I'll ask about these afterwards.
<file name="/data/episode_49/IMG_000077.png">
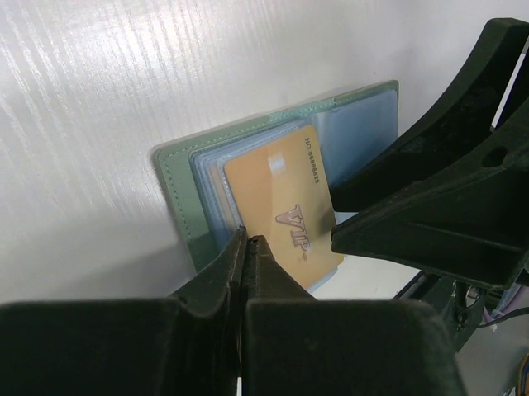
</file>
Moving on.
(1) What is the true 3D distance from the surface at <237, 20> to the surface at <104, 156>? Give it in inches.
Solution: 3.3 inches
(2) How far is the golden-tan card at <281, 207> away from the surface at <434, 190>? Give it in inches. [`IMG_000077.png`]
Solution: 2.7 inches
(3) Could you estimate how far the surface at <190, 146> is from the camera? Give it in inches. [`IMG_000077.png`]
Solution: 5.5 inches
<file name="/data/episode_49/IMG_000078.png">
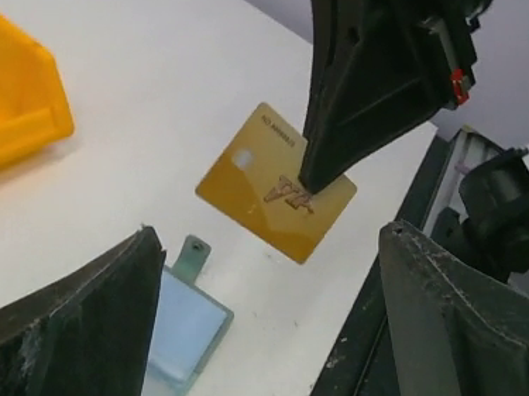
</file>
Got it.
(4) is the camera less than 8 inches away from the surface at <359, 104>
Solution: no
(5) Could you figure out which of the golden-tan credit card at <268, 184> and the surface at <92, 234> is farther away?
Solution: the surface at <92, 234>
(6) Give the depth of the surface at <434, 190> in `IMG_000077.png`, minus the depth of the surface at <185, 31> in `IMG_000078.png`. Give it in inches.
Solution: -22.1 inches
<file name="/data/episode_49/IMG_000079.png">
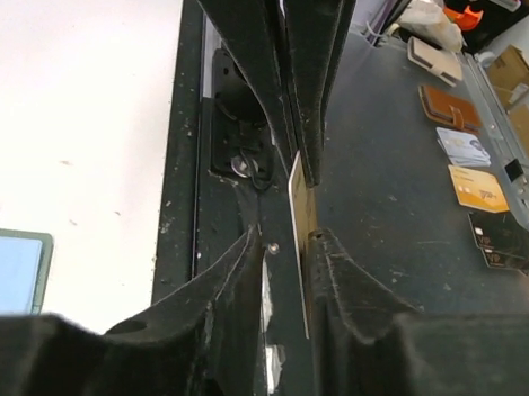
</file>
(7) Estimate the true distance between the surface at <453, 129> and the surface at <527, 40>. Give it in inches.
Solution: 90.2 inches
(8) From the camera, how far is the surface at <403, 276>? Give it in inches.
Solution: 19.1 inches
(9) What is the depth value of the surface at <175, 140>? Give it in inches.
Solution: 18.6 inches
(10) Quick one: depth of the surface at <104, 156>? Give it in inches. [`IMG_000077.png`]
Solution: 4.8 inches
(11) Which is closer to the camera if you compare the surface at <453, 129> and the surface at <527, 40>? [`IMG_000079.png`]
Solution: the surface at <453, 129>
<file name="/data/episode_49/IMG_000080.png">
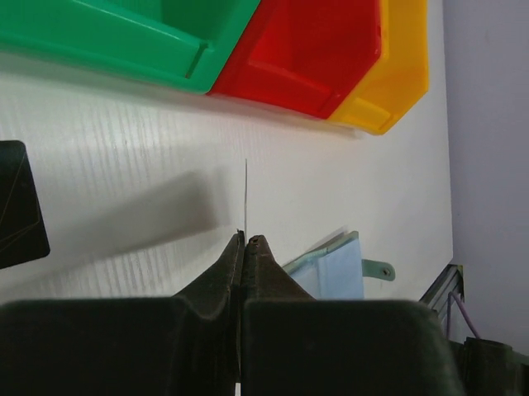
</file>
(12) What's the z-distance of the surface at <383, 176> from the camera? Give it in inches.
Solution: 17.1 inches
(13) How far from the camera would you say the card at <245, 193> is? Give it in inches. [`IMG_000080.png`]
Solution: 9.6 inches
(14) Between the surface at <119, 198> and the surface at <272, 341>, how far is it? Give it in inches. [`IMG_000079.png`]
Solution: 7.3 inches
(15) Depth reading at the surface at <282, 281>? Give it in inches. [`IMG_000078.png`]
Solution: 19.2 inches
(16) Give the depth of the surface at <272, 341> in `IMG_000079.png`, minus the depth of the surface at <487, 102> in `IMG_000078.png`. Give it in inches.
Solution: -14.6 inches
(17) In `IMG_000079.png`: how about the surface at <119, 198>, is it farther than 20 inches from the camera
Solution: no
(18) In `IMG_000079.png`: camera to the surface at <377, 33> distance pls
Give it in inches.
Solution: 29.8 inches
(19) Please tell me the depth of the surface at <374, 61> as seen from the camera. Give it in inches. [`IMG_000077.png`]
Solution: 8.0 inches
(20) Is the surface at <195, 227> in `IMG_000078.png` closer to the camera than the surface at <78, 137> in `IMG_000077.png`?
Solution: no
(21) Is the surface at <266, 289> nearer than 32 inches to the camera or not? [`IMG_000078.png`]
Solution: yes
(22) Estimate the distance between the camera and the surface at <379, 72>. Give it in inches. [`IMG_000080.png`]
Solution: 13.6 inches
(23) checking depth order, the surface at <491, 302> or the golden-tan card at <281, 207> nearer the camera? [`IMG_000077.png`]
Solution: the golden-tan card at <281, 207>
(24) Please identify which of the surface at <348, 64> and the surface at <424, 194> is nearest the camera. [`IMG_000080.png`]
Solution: the surface at <348, 64>
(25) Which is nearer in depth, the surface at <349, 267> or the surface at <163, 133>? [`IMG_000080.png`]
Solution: the surface at <163, 133>
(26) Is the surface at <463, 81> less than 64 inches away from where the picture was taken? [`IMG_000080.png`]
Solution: yes
